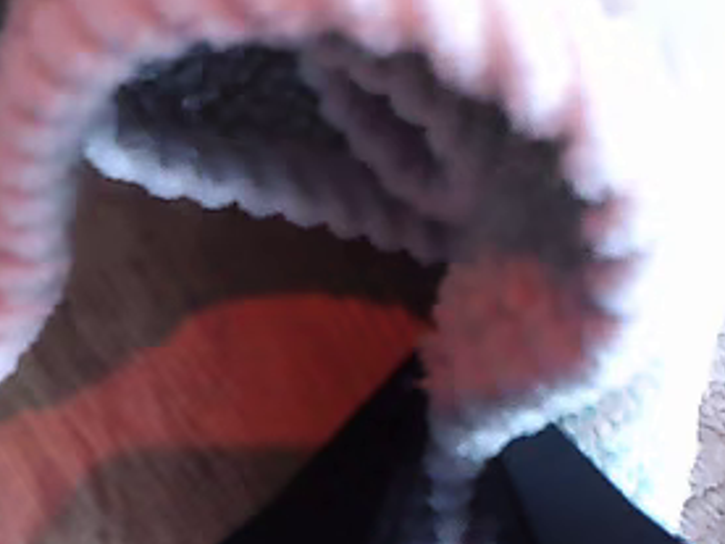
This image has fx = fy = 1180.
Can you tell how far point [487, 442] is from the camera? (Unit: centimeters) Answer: 10.9 centimeters
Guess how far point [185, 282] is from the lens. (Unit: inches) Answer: 6.0 inches
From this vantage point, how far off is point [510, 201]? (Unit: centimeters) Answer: 11.6 centimeters
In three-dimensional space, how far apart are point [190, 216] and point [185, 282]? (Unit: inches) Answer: 0.3 inches
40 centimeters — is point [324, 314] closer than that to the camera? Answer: Yes
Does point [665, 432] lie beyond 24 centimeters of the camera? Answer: No
